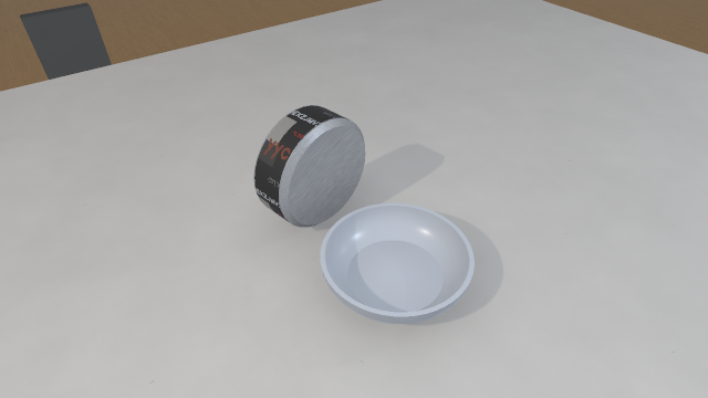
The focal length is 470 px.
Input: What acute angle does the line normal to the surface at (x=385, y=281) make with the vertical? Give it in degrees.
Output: 0°
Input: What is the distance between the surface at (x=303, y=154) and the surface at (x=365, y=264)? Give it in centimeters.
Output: 9 centimeters
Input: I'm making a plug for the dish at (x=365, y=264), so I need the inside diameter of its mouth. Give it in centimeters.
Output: 9 centimeters
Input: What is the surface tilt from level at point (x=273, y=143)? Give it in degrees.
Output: 40°
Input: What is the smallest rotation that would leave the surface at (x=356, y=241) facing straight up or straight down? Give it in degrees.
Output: 38°
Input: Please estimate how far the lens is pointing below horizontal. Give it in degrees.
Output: 40°
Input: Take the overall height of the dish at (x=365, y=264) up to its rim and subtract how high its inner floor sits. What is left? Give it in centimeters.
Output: 2 centimeters
